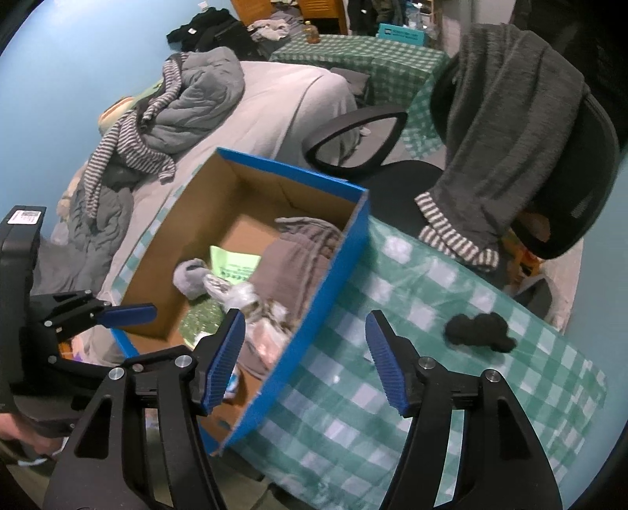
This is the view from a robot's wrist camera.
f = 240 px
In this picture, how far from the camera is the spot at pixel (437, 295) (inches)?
10.4in
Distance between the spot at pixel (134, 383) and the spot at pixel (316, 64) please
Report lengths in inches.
67.3in
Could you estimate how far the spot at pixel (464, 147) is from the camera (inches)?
16.2in
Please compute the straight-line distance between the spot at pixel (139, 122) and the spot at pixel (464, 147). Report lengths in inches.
46.1in
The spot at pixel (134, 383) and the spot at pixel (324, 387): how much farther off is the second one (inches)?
7.8in
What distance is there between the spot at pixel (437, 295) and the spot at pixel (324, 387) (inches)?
7.0in
